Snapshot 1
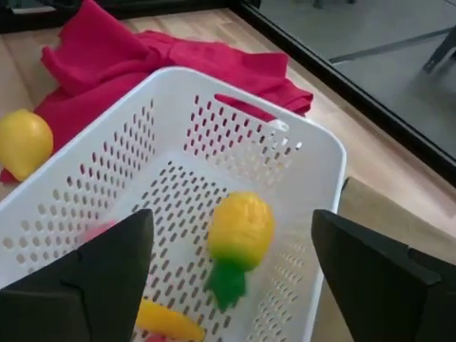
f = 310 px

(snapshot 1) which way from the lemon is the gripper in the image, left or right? Right
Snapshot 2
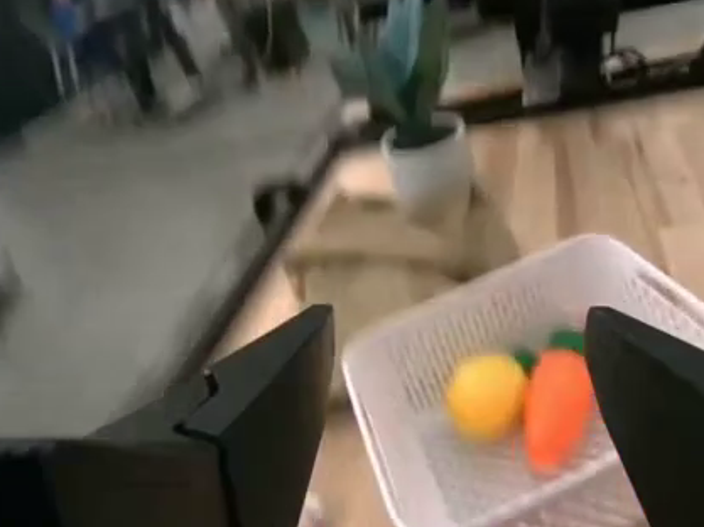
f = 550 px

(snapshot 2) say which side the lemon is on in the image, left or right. Right
